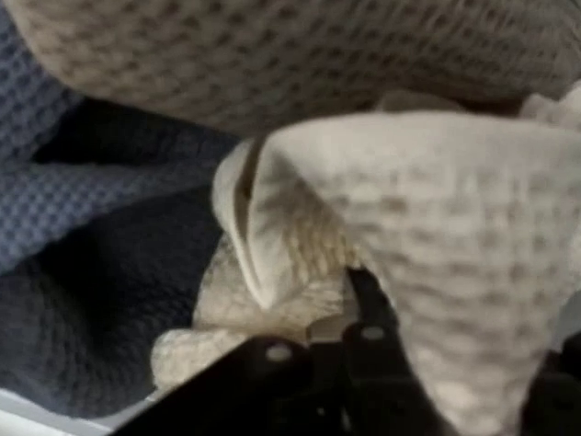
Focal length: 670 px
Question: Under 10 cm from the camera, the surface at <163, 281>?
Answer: No.

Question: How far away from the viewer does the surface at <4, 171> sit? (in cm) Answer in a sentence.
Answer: The distance from the camera to the surface at <4, 171> is 14.8 cm.

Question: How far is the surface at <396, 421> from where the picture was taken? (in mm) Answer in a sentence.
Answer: From where the picture was taken, the surface at <396, 421> is about 92 mm away.

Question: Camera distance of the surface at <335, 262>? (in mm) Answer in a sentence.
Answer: Seen from the camera, the surface at <335, 262> lies at a depth of 163 mm.

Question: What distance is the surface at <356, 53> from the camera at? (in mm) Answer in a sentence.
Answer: Seen from the camera, the surface at <356, 53> lies at a depth of 110 mm.

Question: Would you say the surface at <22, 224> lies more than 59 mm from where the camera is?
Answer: Yes.

